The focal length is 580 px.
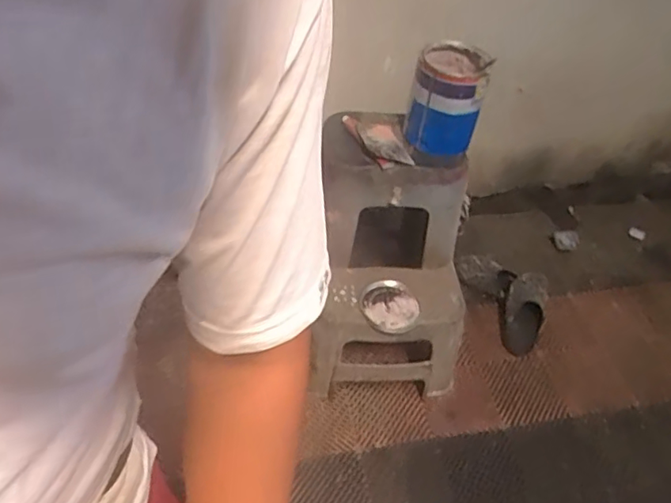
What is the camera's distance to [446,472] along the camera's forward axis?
1462mm

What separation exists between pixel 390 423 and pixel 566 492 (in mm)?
464

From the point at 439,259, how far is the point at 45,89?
1314mm

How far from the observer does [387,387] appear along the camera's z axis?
1530 mm

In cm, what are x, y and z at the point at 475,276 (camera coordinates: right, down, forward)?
(44.9, 8.0, 184.5)

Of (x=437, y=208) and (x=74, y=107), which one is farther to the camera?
(x=437, y=208)

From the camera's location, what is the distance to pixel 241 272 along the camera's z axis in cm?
33.1

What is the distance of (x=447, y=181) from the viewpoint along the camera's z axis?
4.451ft

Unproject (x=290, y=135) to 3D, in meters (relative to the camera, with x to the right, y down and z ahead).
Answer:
(-0.024, -0.061, 0.304)

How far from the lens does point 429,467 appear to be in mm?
1465

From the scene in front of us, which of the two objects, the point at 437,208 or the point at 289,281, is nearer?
the point at 289,281

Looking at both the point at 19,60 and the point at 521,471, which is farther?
the point at 521,471

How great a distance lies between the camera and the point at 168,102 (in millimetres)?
236

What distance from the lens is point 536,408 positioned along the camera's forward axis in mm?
1562

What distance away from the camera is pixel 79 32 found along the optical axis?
20.4 cm

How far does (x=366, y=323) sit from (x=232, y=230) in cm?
109.6

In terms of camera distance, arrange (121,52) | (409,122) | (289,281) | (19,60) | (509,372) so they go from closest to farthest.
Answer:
(19,60)
(121,52)
(289,281)
(409,122)
(509,372)

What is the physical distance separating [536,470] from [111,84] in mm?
1517

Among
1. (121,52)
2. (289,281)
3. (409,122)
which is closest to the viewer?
(121,52)

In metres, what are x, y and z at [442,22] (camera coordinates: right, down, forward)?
(0.339, -0.724, 1.822)

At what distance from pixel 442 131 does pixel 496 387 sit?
769 mm

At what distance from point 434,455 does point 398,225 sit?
687 mm

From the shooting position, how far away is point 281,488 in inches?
15.56
